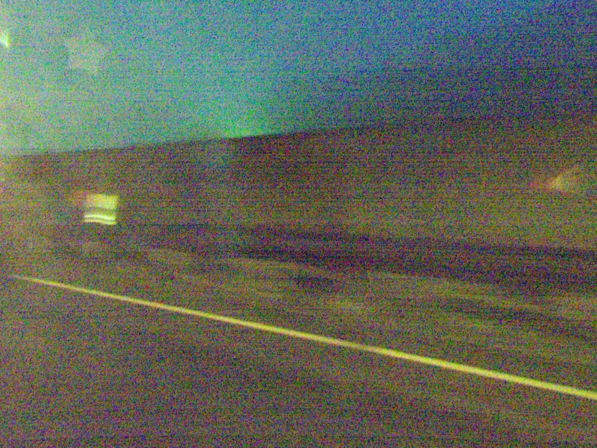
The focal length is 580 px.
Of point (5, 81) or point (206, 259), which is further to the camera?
point (206, 259)

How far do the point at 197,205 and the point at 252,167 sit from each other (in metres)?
1.37

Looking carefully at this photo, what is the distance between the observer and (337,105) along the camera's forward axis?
7.90 meters

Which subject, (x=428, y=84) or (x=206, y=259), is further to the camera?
(x=206, y=259)

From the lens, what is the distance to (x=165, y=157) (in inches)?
403

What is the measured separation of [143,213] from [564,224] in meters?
7.17

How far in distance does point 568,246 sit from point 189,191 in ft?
19.4

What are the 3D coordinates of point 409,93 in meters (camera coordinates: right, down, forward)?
(1.37, -1.58, 7.23)

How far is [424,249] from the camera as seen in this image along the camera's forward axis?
23.4ft

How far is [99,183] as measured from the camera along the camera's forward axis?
1148 cm

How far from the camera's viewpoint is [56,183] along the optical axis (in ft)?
41.3

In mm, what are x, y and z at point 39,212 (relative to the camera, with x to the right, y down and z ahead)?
(-6021, -246, 13146)

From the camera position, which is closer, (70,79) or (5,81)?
(70,79)

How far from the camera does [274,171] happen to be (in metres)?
8.71

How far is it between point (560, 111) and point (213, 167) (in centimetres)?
527

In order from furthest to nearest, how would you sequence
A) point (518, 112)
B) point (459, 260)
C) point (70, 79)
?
point (518, 112)
point (459, 260)
point (70, 79)

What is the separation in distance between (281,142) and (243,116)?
0.87 meters

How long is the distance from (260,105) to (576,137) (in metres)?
4.43

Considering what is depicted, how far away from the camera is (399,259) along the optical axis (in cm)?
728

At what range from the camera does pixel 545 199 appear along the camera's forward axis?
21.3 ft

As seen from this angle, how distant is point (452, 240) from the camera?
282 inches

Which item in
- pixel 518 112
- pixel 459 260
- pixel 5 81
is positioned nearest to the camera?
pixel 5 81

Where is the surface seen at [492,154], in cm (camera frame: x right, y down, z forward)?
(220, -78, 676)
